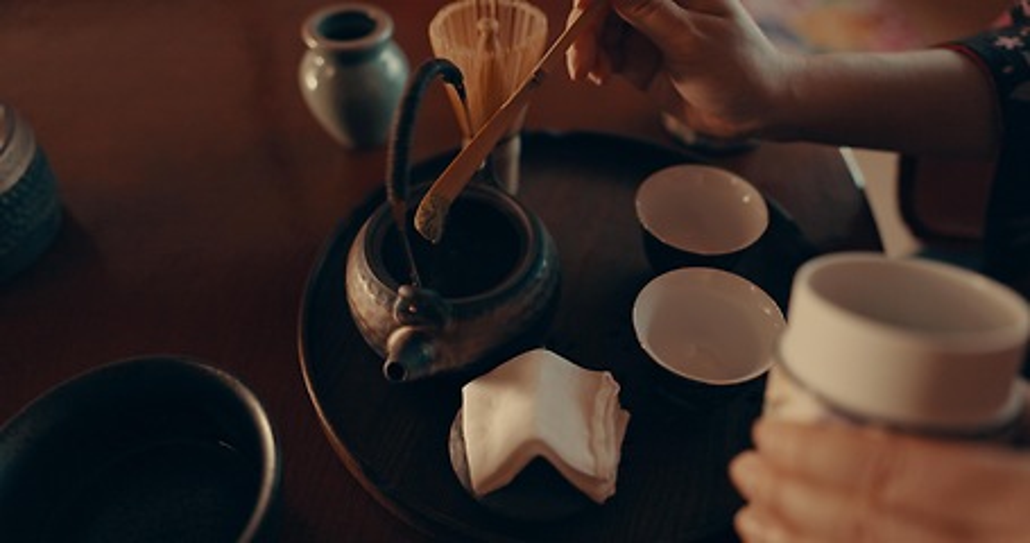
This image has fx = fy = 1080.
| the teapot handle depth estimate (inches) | 18.5 |
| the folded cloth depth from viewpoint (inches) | 18.3 |
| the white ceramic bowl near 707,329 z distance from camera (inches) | 22.9 |
